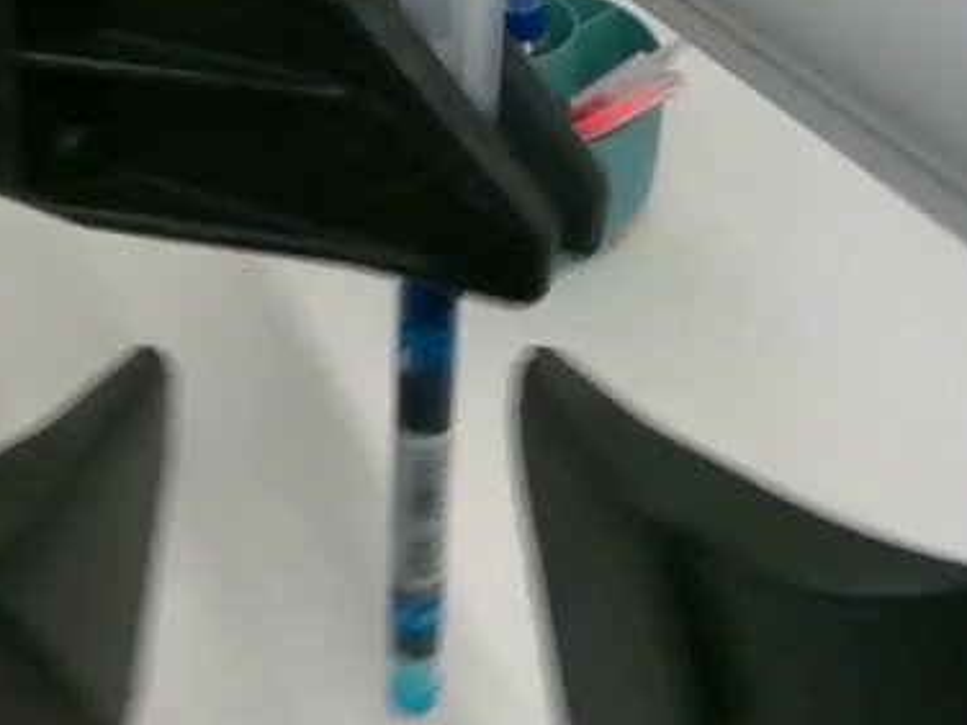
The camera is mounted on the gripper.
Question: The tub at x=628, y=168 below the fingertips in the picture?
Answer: No

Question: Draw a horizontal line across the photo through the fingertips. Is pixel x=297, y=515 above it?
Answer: No

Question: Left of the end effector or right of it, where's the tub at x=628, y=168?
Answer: Right

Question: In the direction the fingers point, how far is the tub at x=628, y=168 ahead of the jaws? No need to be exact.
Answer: ~27 centimetres

